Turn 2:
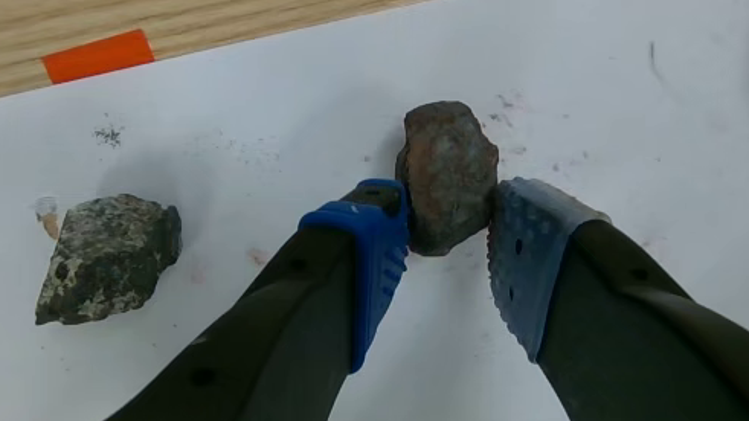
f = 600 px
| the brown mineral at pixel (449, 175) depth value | 128 millimeters |
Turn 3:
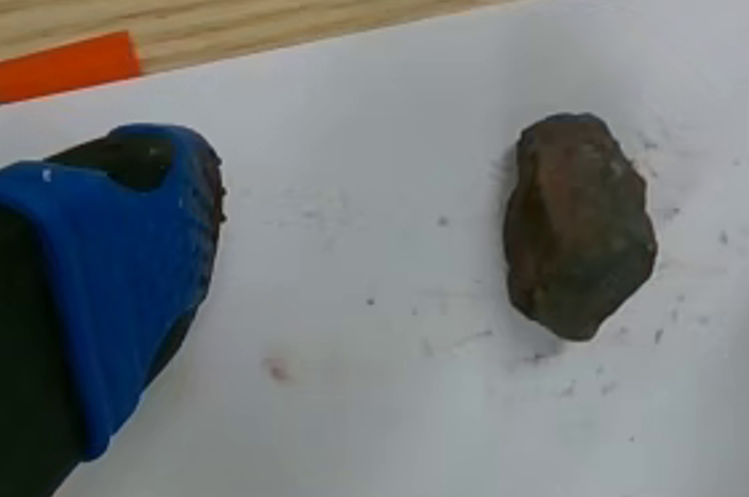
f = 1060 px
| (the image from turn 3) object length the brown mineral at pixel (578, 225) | 30 millimeters |
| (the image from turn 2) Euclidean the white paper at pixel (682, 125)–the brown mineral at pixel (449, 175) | 53 millimeters |
